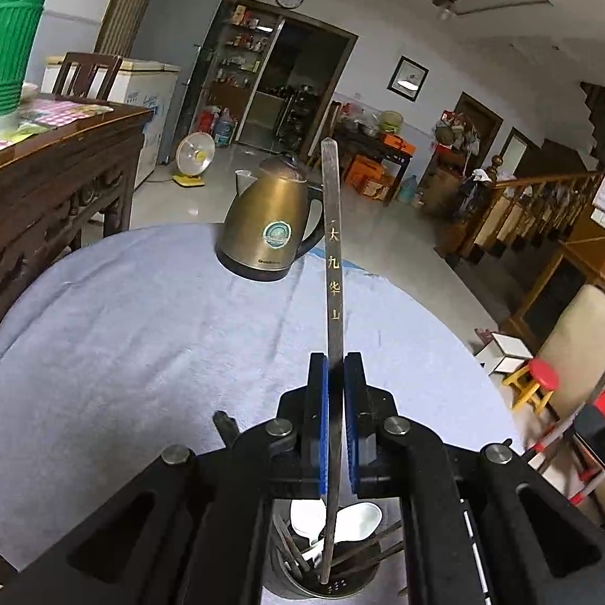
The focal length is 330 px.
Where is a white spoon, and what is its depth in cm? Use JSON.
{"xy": [358, 520], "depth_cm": 19.5}
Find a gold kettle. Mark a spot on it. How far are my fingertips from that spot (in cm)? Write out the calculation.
Where the fingertips would meet: at (328, 363), depth ≈ 13.1 cm
Gold kettle: at (260, 242), depth ≈ 56.7 cm
Forward = object depth − fingertip depth = 56.7 − 13.1 = 43.6 cm
Right of the fingertips ≈ -12.0 cm
Down from the fingertips ≈ -9.6 cm
Straight-line distance = √(forward² + right² + down²) = √(43.6² + (-12.0)² + (-9.6)²) = 46.2 cm
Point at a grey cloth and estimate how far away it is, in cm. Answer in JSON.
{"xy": [114, 360], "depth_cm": 33.1}
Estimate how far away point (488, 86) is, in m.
3.97
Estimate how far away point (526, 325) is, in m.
2.10
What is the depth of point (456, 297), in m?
2.58
